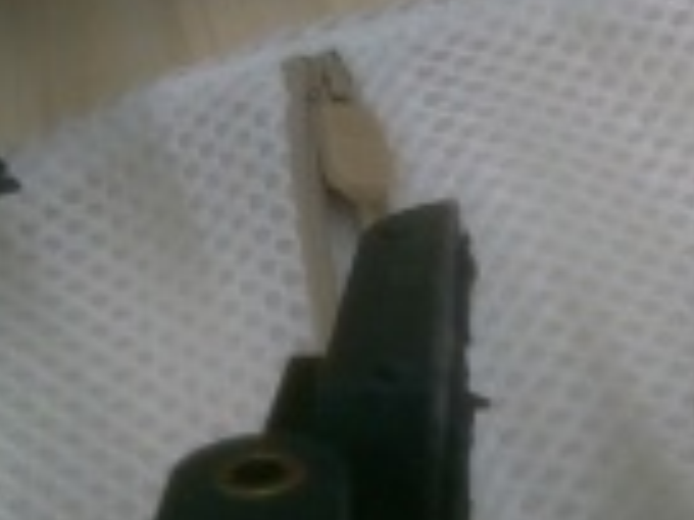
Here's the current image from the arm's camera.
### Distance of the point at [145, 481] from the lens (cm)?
15.4 centimetres

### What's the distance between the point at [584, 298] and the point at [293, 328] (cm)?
4.1 centimetres

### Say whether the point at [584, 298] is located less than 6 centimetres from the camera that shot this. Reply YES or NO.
NO

